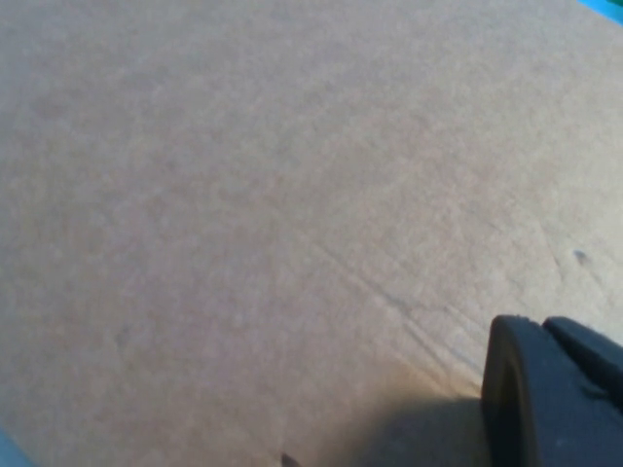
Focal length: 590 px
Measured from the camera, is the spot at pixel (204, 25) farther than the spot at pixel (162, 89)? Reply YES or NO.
YES
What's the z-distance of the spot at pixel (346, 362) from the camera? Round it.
approximately 14 centimetres
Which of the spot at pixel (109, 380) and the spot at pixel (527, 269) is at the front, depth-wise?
the spot at pixel (109, 380)
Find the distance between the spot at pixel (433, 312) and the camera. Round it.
approximately 16 centimetres
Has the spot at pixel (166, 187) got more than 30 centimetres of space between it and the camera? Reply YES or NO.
NO
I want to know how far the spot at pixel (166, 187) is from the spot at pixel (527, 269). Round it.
approximately 11 centimetres
